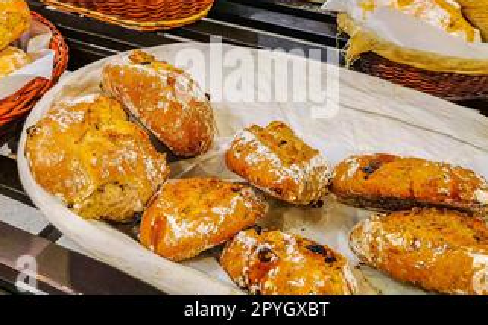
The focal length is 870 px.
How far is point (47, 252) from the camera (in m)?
0.81
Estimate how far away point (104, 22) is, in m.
1.12
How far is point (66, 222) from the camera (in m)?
0.78
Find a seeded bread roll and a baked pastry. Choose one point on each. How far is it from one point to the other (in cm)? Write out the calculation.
Seeded bread roll: pixel (286, 265), depth: about 74.9 cm
Baked pastry: pixel (443, 252), depth: about 76.5 cm
Offset across the image: about 13.8 cm
Depth offset = 76.5 - 74.9 = 1.6 cm
Total distance = sqrt(offset across the image^2 + depth offset^2) = sqrt(13.8^2 + 1.6^2) = 13.9 cm
